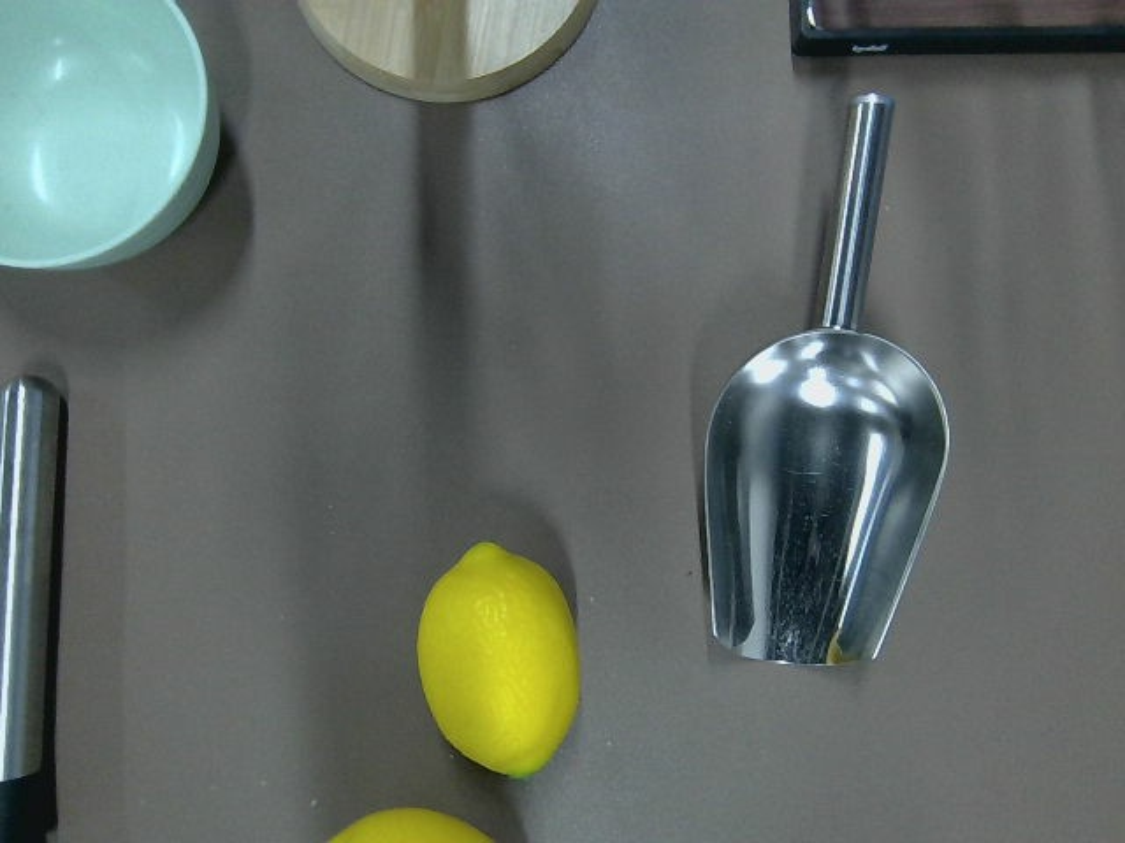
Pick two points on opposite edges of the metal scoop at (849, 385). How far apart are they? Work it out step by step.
Real size ~ 7.9 cm
Endpoints: (752, 358), (945, 413)
Apparent size = sqrt((945 - 752)**2 + (413 - 358)**2) = 201 px
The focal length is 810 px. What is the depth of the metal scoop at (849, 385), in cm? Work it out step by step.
Distance from the camera = focal length * real size / apparent size = 810 * 7.9 / 201 = 31.8 cm
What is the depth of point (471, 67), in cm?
37.1
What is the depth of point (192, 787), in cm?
36.3
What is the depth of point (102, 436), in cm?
37.4
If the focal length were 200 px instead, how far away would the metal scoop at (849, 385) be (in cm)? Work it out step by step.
Distance from the camera = focal length * real size / apparent size = 200 * 7.9 / 201 = 7.9 cm
